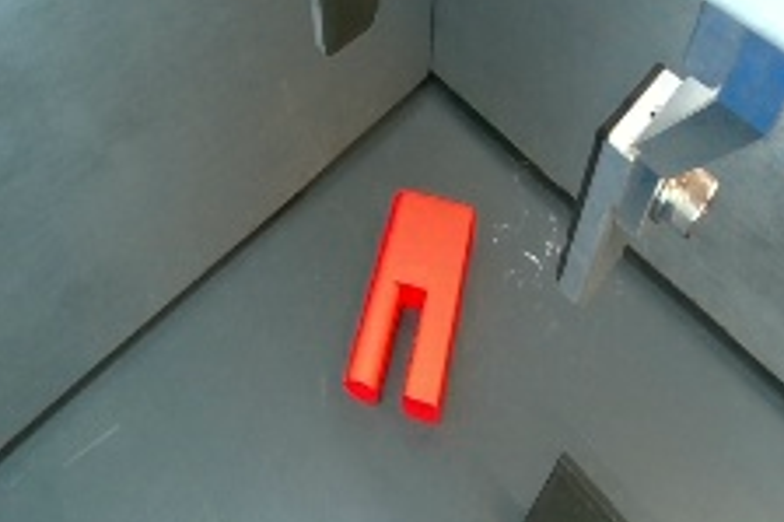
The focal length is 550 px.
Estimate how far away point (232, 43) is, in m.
0.331
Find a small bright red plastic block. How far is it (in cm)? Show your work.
Position in the image: (425, 253)
Endpoints: (369, 296), (455, 313)
Apparent size = sqrt((455 - 369)^2 + (313 - 296)^2) = 88 px
Real size ≈ 4.9 cm
Distance from the camera = focal length * real size / apparent size = 550 * 4.9 / 88 = 30.6 cm
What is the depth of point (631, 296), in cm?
33.1
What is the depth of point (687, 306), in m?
0.327
